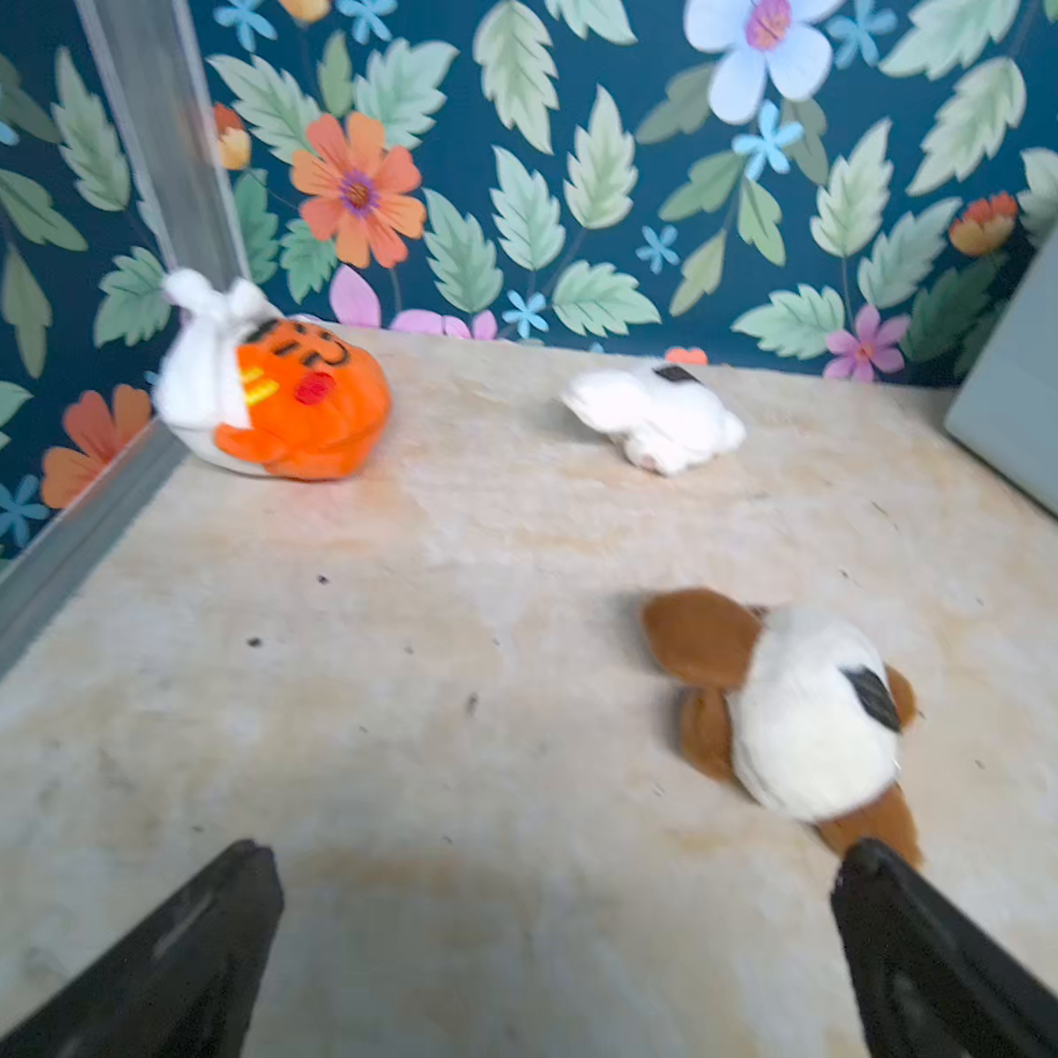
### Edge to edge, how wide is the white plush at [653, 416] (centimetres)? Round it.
5 cm

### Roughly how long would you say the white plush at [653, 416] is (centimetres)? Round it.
7 cm

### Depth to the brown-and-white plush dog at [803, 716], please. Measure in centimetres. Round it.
18 cm

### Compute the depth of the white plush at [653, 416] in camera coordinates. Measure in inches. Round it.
12 in

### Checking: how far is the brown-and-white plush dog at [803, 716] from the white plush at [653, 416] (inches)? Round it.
6 in

